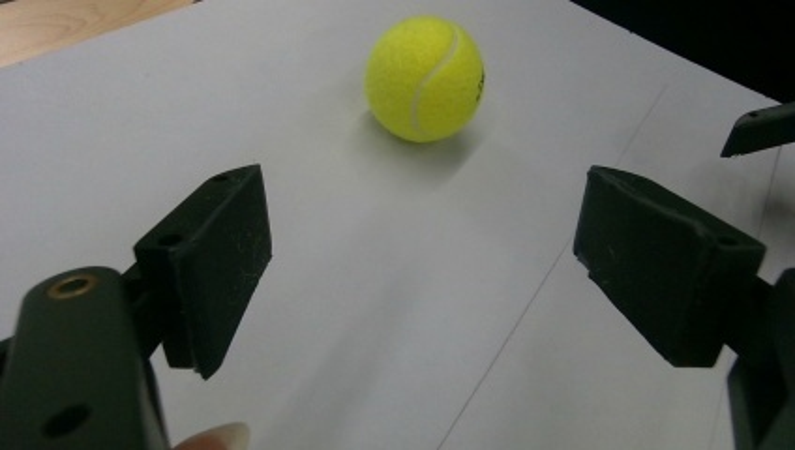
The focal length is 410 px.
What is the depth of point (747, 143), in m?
0.216
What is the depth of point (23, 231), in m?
0.171
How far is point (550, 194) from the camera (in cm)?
24.3
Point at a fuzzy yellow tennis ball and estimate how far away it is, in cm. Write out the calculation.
Position in the image: (426, 74)
Opposite edges: (370, 61), (479, 97)
Apparent size = √((479 − 370)² + (97 − 61)²) = 115 px
Actual size ≈ 6.0 cm
Depth = focal length × actual size ÷ apparent size = 410 × 6.0 ÷ 115 = 21.4 cm
